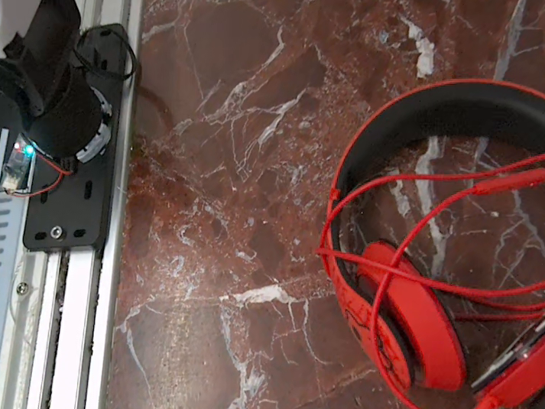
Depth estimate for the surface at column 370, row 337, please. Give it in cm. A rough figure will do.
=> 28
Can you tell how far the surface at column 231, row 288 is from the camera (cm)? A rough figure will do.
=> 37
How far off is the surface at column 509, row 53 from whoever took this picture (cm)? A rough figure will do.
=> 40
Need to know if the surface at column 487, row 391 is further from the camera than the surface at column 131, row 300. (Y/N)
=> N
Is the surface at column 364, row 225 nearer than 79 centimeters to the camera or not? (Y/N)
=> Y
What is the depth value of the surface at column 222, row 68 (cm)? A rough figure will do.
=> 45
